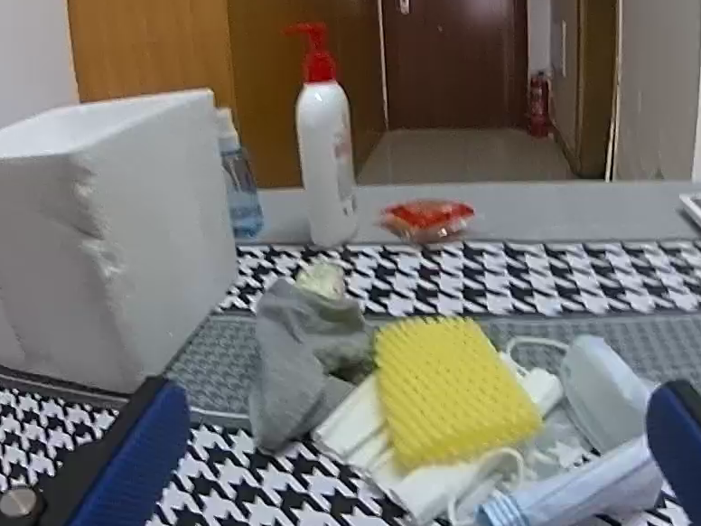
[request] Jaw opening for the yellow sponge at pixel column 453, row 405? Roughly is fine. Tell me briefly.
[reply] 7 cm
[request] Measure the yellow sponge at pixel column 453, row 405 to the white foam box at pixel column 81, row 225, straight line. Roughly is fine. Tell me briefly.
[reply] Roughly 22 cm in a straight line.
